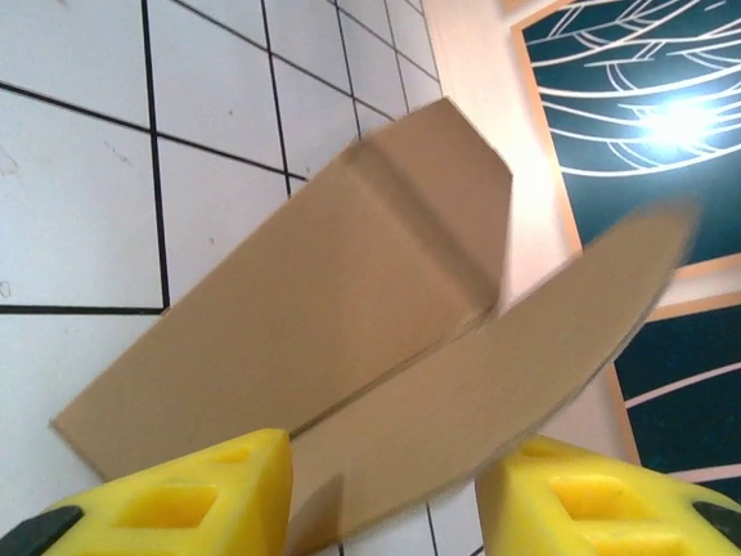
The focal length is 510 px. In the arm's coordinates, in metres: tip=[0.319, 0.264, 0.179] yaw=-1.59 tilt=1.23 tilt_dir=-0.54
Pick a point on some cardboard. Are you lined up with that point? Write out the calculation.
Cardboard: pixel (377, 263)
Where the gripper would land if it went straight down: (2, 499)
Gap right in the picture ≈ 0.020 m
Gap up in the picture ≈ 0.053 m
Picture right, in the arm's axes = (cos(yaw), sin(yaw)) = (cos(-1.59), sin(-1.59)) = (-0.019, -1.000)
Picture up, in the arm's axes = (-sin(yaw), cos(yaw)) = (1.000, -0.019)
Move = gap right × picture right + gap up × picture up = 0.020 × (-0.019, -1.000) + 0.053 × (1.000, -0.019) = (0.053, -0.021) m
Goal = tip + move = (0.319, 0.264) + (0.053, -0.021) = (0.372, 0.243) m
Length of the move = √(0.053² + (-0.021)²) = 0.057 m
Lined up (within 0.02 m)? 0.057 ≥ 0.02, so no
